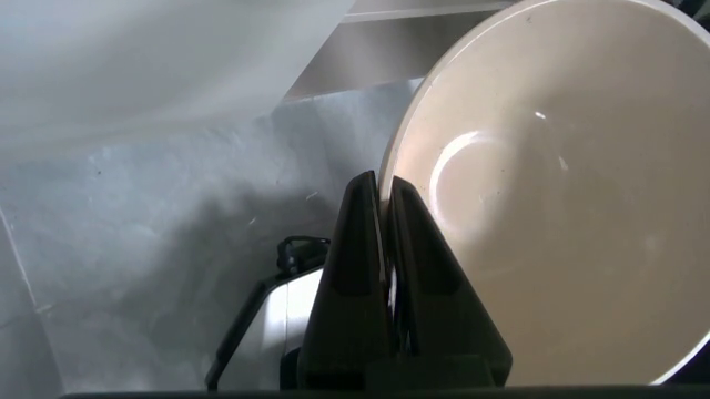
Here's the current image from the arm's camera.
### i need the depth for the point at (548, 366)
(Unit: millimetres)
152mm

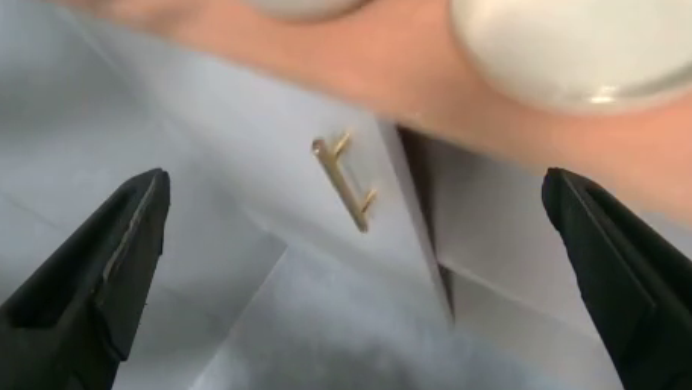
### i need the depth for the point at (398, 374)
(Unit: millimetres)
966mm

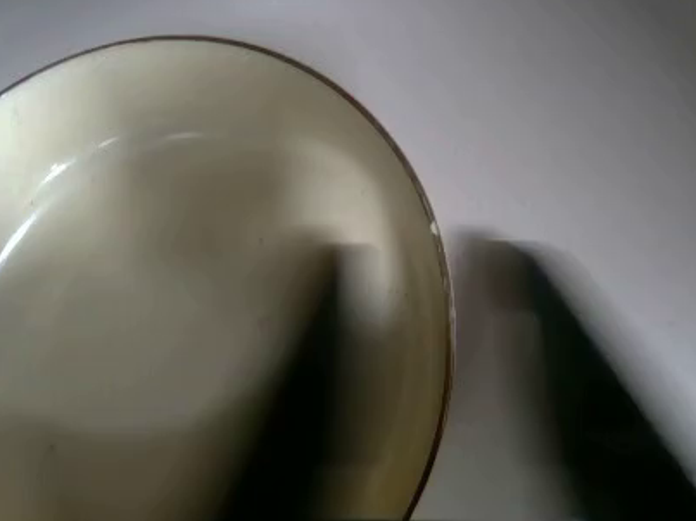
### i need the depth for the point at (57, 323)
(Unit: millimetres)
163mm

